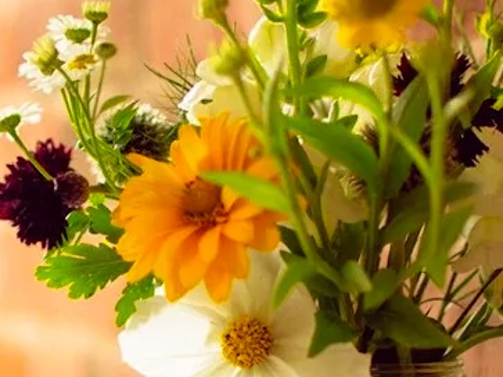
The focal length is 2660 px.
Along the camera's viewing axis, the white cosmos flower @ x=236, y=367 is 0.900m out.
